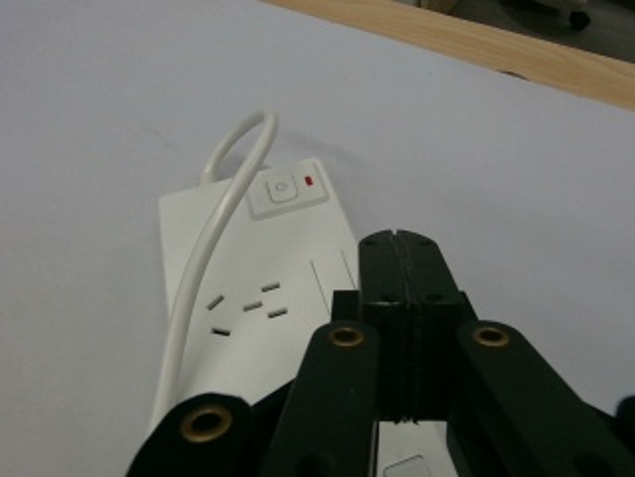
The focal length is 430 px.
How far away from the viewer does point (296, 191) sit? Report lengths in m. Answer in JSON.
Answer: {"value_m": 0.211}
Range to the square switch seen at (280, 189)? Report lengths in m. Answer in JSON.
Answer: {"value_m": 0.213}
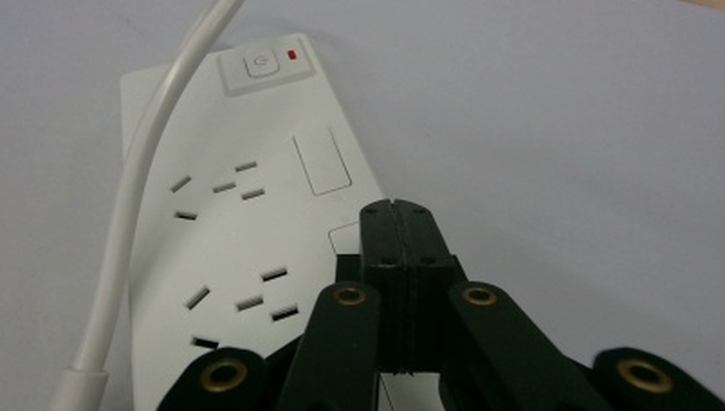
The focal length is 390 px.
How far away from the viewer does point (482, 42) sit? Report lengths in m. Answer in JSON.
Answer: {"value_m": 0.215}
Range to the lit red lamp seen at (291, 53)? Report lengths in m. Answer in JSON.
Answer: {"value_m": 0.170}
